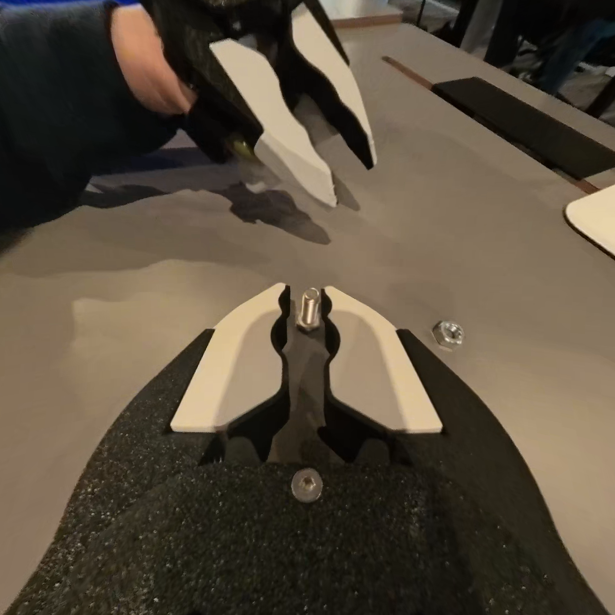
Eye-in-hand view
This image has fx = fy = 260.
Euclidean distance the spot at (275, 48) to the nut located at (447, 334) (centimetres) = 21.2
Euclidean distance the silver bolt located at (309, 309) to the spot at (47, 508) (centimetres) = 15.9
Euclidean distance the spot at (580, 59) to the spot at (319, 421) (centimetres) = 231.4
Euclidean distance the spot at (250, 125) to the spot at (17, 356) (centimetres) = 19.4
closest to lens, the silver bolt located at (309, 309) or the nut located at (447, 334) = silver bolt
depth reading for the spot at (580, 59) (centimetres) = 135.4
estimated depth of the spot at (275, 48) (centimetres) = 15.6
